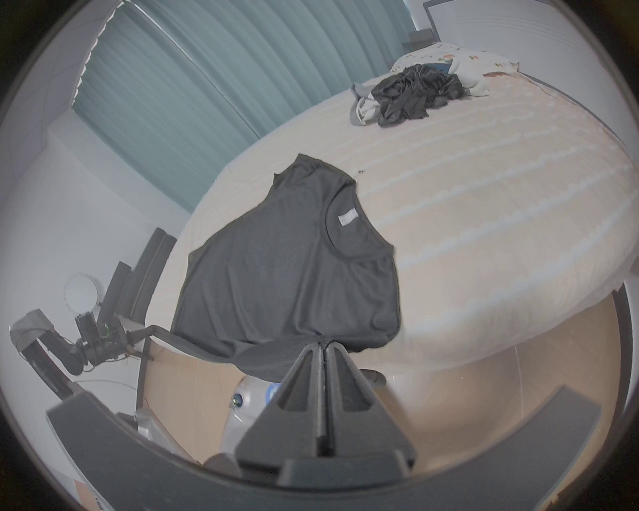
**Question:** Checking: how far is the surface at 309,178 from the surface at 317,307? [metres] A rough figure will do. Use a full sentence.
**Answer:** The actual distance between the surface at 309,178 and the surface at 317,307 is close to 0.30 m.

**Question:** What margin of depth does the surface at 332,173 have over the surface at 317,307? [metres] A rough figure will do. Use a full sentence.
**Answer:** The additional distance from the camera to the surface at 332,173, beyond the surface at 317,307, is 0.13 m.

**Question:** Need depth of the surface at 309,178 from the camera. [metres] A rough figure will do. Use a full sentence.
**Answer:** From the lens, the surface at 309,178 is about 0.39 m away.

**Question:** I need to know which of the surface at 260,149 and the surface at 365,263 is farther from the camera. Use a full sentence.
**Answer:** Seen from the camera, of the surface at 260,149 and the surface at 365,263 the further one is the surface at 260,149.

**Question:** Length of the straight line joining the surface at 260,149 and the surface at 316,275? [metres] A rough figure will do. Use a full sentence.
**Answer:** Measured in 3D, the distance from the surface at 260,149 to the surface at 316,275 is 1.06 m.

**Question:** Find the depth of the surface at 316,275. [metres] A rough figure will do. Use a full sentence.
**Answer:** The surface at 316,275 is at a depth of 0.25 m.

